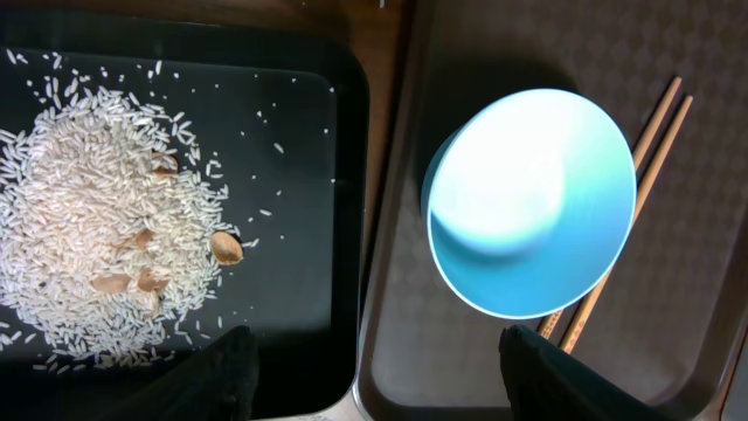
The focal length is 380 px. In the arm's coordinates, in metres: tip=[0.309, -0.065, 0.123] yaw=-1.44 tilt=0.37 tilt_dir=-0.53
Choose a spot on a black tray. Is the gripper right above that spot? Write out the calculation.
Black tray: at (289, 291)
Where the gripper would land: (323, 232)
Gap right in the picture ≈ -0.020 m
Gap up in the picture ≈ -0.036 m
Picture right, in the arm's axes = (cos(yaw), sin(yaw)) = (cos(-1.44), sin(-1.44)) = (0.130, -0.991)
Picture up, in the arm's axes = (-sin(yaw), cos(yaw)) = (0.991, 0.130)
Move = gap right · picture right + gap up · picture up = -0.020 · (0.130, -0.991) + (-0.036) · (0.991, 0.130) = (-0.038, 0.015) m
Goal = tip + move = (0.309, -0.065) + (-0.038, 0.015) = (0.271, -0.050) m
Length of the move = √((-0.038)² + 0.015²) = 0.041 m
Lined up (within 0.02 m)? 0.041 ≥ 0.02, so no
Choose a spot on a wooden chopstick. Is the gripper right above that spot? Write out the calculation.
Wooden chopstick: at (671, 91)
Where the gripper would land: (323, 232)
Gap right in the picture ≈ 0.231 m
Gap up in the picture ≈ 0.088 m
Picture right, in the arm's axes = (cos(yaw), sin(yaw)) = (cos(-1.44), sin(-1.44)) = (0.130, -0.991)
Picture up, in the arm's axes = (-sin(yaw), cos(yaw)) = (0.991, 0.130)
Move = gap right · picture right + gap up · picture up = 0.231 · (0.130, -0.991) + 0.088 · (0.991, 0.130) = (0.117, -0.217) m
Goal = tip + move = (0.309, -0.065) + (0.117, -0.217) = (0.426, -0.282) m
Length of the move = √(0.117² + (-0.217)²) = 0.247 m
Lined up (within 0.02 m)? 0.247 ≥ 0.02, so no
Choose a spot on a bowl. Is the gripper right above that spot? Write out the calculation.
Bowl: at (528, 192)
Where the gripper would land: (323, 232)
Gap right in the picture ≈ 0.129 m
Gap up in the picture ≈ 0.021 m
Picture right, in the arm's axes = (cos(yaw), sin(yaw)) = (cos(-1.44), sin(-1.44)) = (0.130, -0.991)
Picture up, in the arm's axes = (-sin(yaw), cos(yaw)) = (0.991, 0.130)
Move = gap right · picture right + gap up · picture up = 0.129 · (0.130, -0.991) + 0.021 · (0.991, 0.130) = (0.038, -0.125) m
Goal = tip + move = (0.309, -0.065) + (0.038, -0.125) = (0.347, -0.190) m
Length of the move = √(0.038² + (-0.125)²) = 0.131 m
Lined up (within 0.02 m)? 0.131 ≥ 0.02, so no
